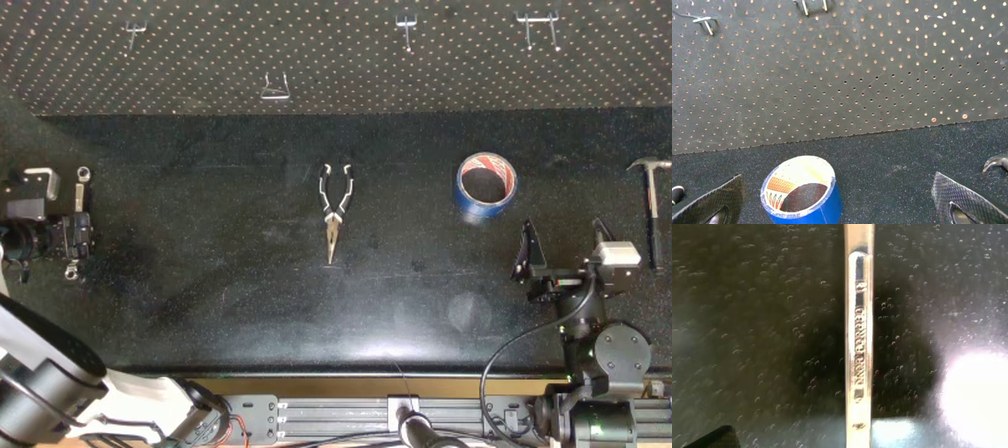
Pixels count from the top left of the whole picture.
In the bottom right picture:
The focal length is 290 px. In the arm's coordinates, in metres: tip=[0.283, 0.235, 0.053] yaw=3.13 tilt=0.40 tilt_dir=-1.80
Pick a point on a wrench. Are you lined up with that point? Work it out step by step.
Wrench: pixel (858, 336)
Where the gripper would land: (869, 402)
Offset right in the picture ≈ -0.006 m
Offset up in the picture ≈ 0.033 m
Picture right, in the arm's axes = (cos(yaw), sin(yaw)) = (cos(3.13), sin(3.13)) = (-1.000, 0.012)
Picture up, in the arm's axes = (-sin(yaw), cos(yaw)) = (-0.012, -1.000)
Move = offset right * picture right + offset up * picture up = -0.006 * (-1.000, 0.012) + 0.033 * (-0.012, -1.000) = (0.006, -0.033) m
Goal = tip + move = (0.283, 0.235) + (0.006, -0.033) = (0.289, 0.202) m
Distance to move = sqrt(0.006^2 + (-0.033)^2) = 0.034 m
Lined up (within 0.02 m)? 0.034 >= 0.02, so no
